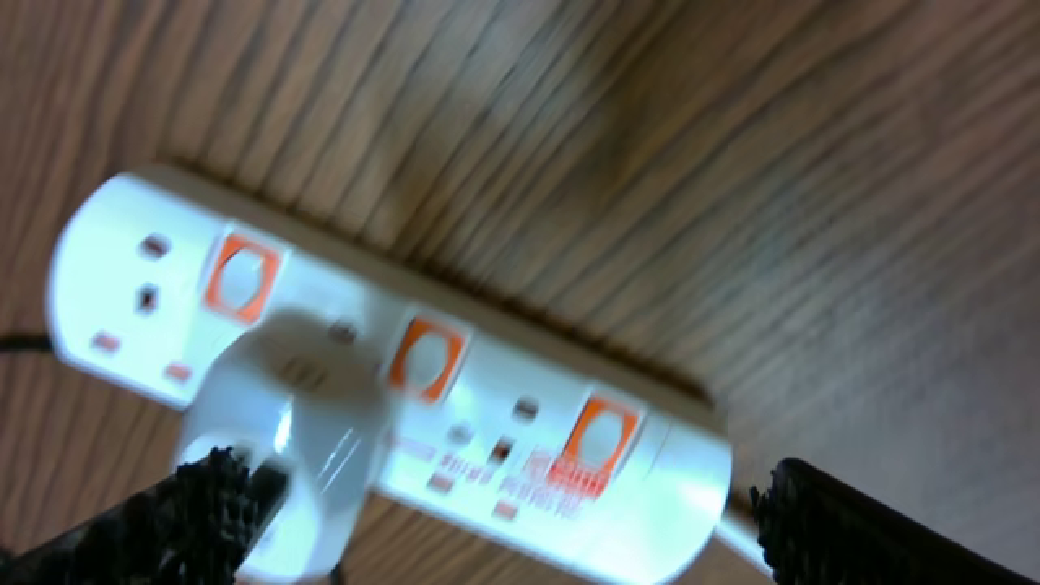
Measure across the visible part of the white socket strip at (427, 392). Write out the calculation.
Real span ≈ 20.1 cm
Edge pixels: (61, 240), (719, 514)
Span in the image = √((719 − 61)² + (514 − 240)²) = 713 px
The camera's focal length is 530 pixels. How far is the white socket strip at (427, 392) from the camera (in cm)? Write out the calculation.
Depth = focal length × real span ÷ span in the image = 530 × 20.1 ÷ 713 = 14.9 cm
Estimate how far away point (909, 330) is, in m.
0.151
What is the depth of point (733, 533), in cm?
17.9
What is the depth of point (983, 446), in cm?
16.5
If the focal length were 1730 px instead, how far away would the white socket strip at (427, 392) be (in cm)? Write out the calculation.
Depth = focal length × real span ÷ span in the image = 1730 × 20.1 ÷ 713 = 48.8 cm
